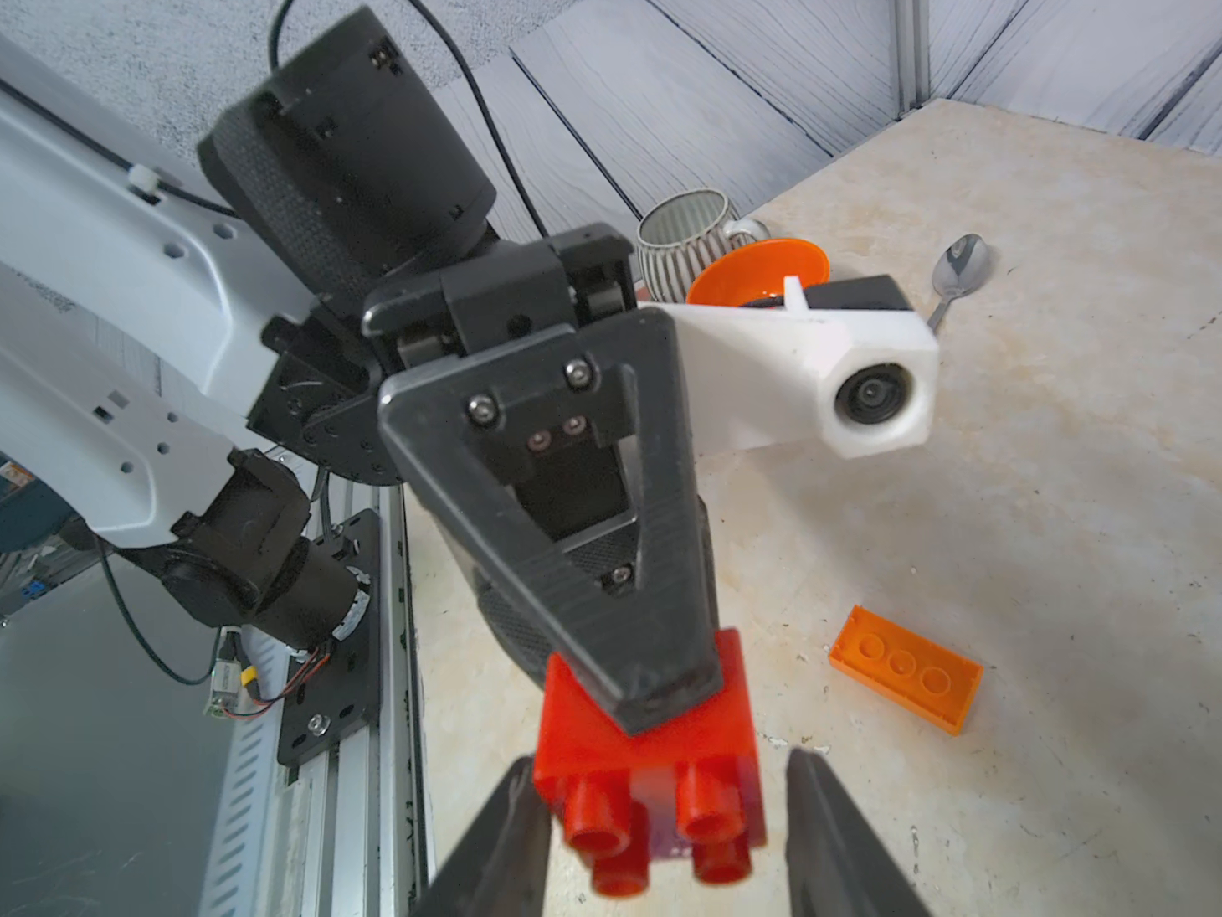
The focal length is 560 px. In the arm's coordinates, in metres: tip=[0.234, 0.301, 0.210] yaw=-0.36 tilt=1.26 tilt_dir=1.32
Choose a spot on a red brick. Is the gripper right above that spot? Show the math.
Red brick: at (647, 746)
Where the gripper would land: (674, 767)
Gap right in the picture ≈ 0.002 m
Gap up in the picture ≈ -0.003 m
Picture right, in the arm's axes = (cos(yaw), sin(yaw)) = (cos(-0.36), sin(-0.36)) = (0.936, -0.352)
Picture up, in the arm's axes = (-sin(yaw), cos(yaw)) = (0.352, 0.936)
Move = gap right × picture right + gap up × picture up = 0.002 × (0.936, -0.352) + (-0.003) × (0.352, 0.936) = (0.001, -0.004) m
New position = tip + move = (0.234, 0.301) + (0.001, -0.004) = (0.235, 0.297) m
Distance to move = √(0.001² + (-0.004)²) = 0.004 m
Lined up (within 0.02 m)? 0.004 < 0.02, so yes
